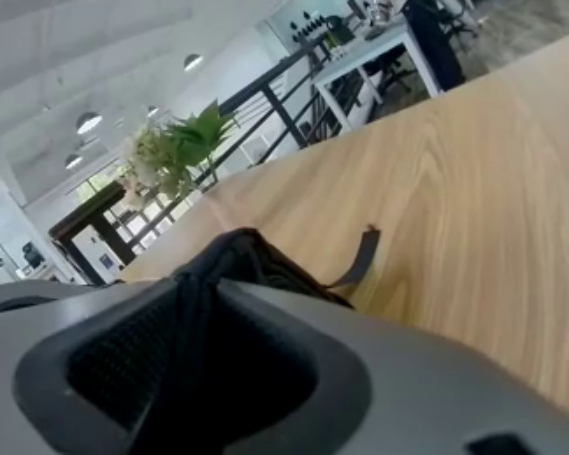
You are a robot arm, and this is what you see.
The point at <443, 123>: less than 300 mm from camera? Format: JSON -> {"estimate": false}
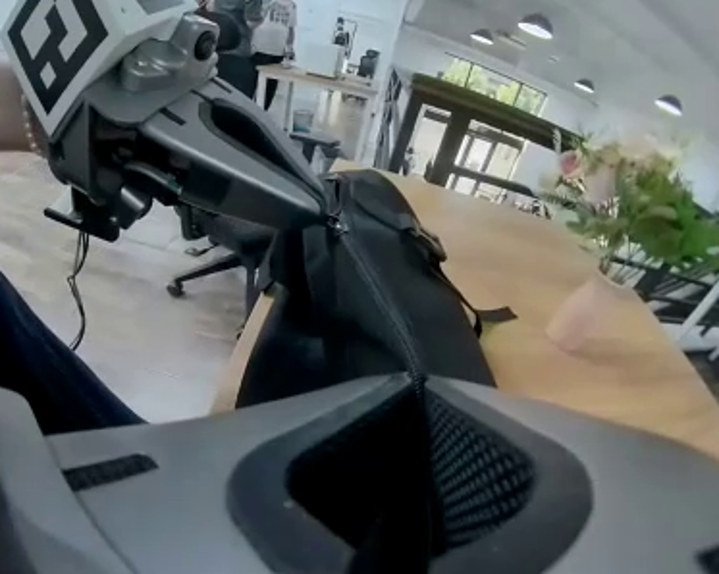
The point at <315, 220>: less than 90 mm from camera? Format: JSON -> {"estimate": false}
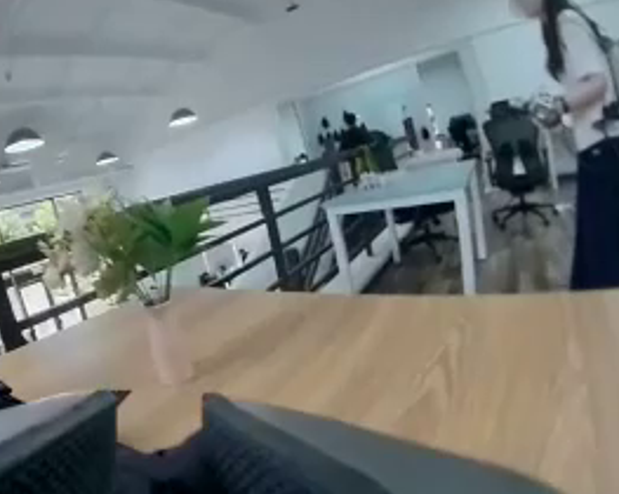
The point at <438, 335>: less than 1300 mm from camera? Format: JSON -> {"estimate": true}
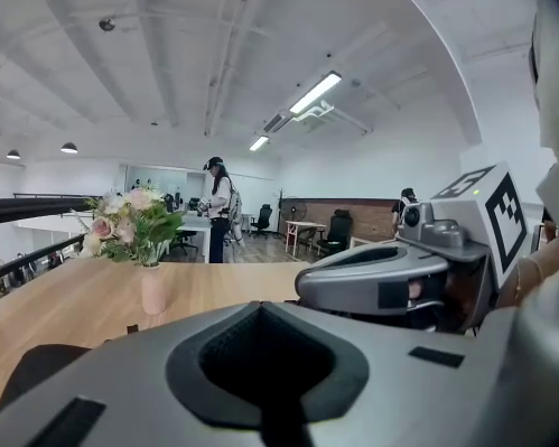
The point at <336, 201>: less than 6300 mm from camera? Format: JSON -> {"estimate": true}
